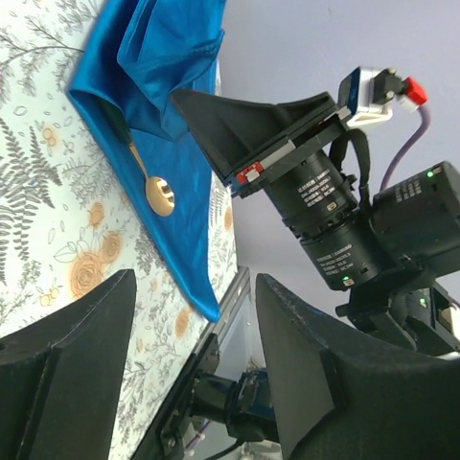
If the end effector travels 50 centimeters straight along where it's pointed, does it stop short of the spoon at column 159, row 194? No
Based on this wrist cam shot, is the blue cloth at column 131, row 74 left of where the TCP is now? Yes
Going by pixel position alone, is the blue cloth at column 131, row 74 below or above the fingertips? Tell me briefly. The blue cloth at column 131, row 74 appears above the fingertips in the image.
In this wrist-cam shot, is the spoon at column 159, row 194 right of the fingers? No
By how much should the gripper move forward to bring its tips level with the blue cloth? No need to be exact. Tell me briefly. Around 20 centimeters to go.
